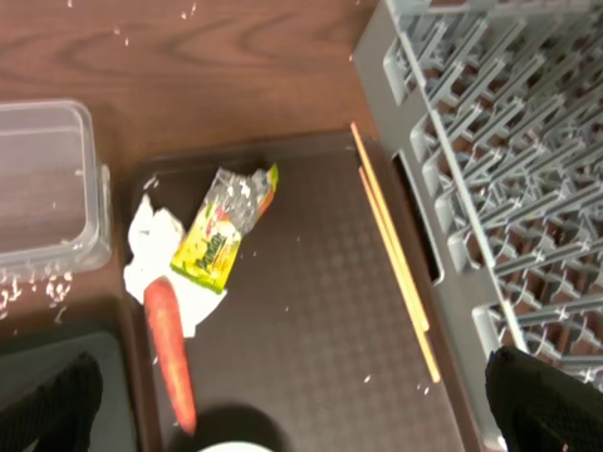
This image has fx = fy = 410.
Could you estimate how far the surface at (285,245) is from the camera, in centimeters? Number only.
42.4
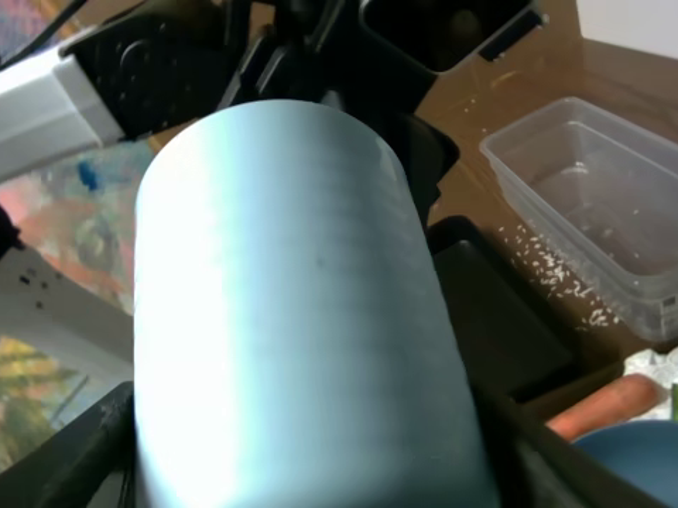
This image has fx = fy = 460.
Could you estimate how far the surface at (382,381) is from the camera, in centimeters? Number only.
7.3
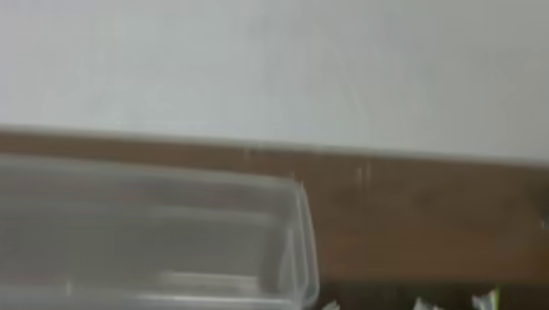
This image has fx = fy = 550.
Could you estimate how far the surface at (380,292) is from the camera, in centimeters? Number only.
45.1
